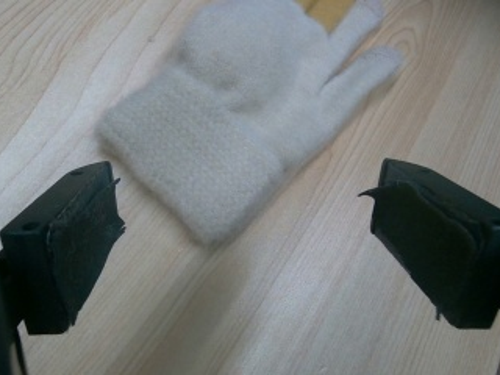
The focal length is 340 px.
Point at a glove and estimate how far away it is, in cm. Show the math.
Pixel: (247, 103)
Edge pixels: (191, 22), (319, 151)
Span in pixels = sqrt((319 - 191)^2 + (151 - 22)^2) = 182 px
True span ≈ 9.1 cm
Distance = focal length * true span / span in pixels = 340 * 9.1 / 182 = 17.0 cm
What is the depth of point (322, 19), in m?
0.212
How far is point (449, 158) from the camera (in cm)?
19.6
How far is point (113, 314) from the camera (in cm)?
13.6
